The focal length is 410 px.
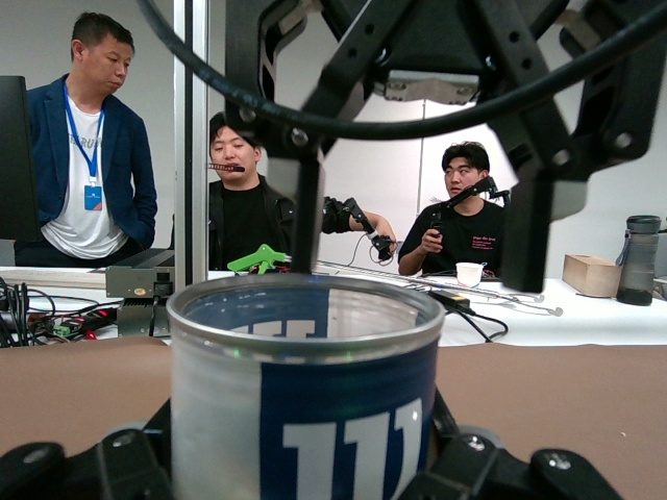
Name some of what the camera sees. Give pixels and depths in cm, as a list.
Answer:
- can [312, 406]: 8.5 cm

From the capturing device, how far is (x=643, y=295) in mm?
1075

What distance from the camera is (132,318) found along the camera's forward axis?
2.194 feet

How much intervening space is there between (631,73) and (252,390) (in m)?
0.15

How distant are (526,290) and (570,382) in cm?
50.0

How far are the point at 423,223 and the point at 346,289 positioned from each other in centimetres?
173.0

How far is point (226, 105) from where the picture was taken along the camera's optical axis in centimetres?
15.1

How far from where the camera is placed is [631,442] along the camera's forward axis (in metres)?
0.42

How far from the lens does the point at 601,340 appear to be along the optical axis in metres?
0.78

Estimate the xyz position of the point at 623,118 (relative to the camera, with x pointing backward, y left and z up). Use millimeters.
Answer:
(-137, -98, 47)

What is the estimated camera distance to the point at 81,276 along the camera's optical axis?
1058mm

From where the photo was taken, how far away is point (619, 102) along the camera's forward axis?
5.37 inches

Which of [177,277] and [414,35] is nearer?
[414,35]

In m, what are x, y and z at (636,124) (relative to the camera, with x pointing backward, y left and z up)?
(-0.137, -0.102, 0.044)

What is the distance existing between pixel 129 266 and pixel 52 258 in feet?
3.36

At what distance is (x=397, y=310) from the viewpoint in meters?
0.14

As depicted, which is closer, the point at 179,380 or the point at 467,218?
the point at 179,380

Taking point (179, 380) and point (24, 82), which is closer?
point (179, 380)
